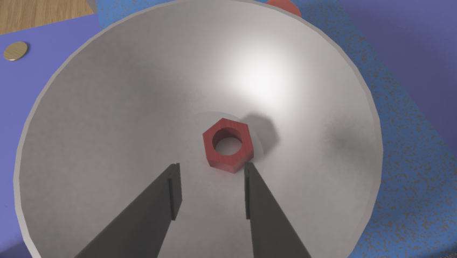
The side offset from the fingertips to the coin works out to 202 mm left.
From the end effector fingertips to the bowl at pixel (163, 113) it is 119 mm.
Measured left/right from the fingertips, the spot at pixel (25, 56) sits 192 mm left.
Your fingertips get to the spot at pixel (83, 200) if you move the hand 81 mm left, 34 mm down and 45 mm forward.
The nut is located 88 mm from the end effector's fingertips.
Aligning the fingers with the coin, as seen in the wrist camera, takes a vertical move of 57 mm up.
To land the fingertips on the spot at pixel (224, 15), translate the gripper 2 mm right, 79 mm up and 103 mm forward.
